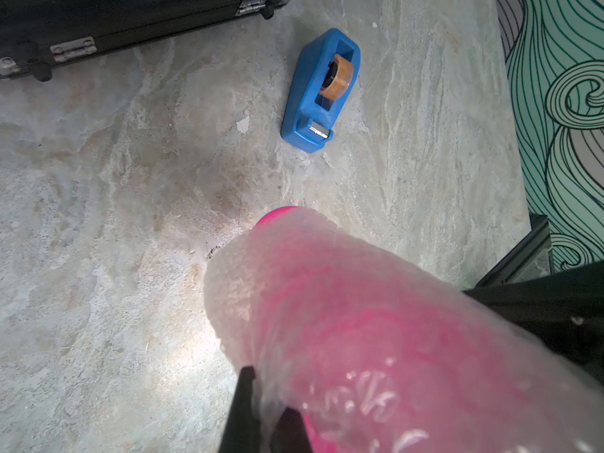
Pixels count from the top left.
**Question:** I'm curious how wide the blue plastic tape dispenser is.
A) 0.032 meters
B) 0.066 meters
**Answer:** B

**Question:** Guess how far the blue plastic tape dispenser is from the lens.
A) 0.513 meters
B) 0.175 meters
C) 0.300 meters
**Answer:** C

